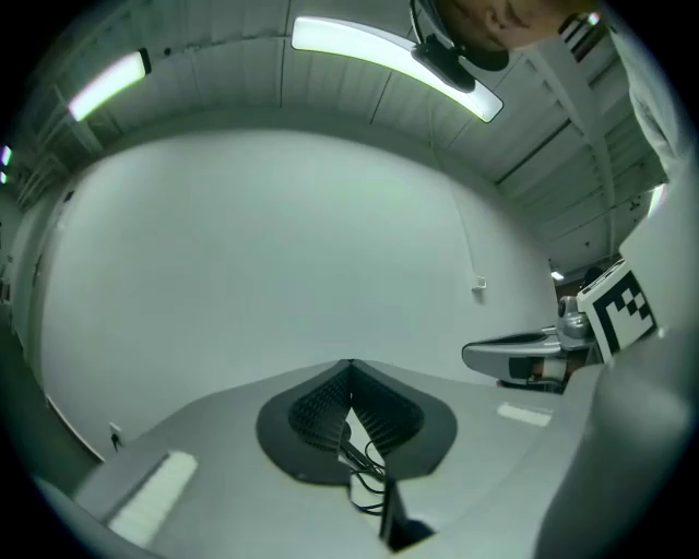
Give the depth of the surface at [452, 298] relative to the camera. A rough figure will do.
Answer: Depth: 68 centimeters.
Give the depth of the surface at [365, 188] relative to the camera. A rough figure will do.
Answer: Depth: 75 centimeters.
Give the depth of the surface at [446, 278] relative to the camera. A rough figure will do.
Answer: Depth: 71 centimeters.
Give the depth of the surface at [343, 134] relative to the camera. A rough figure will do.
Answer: Depth: 88 centimeters.
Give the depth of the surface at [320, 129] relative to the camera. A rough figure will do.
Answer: Depth: 85 centimeters.
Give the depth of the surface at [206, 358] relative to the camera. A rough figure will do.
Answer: Depth: 39 centimeters.
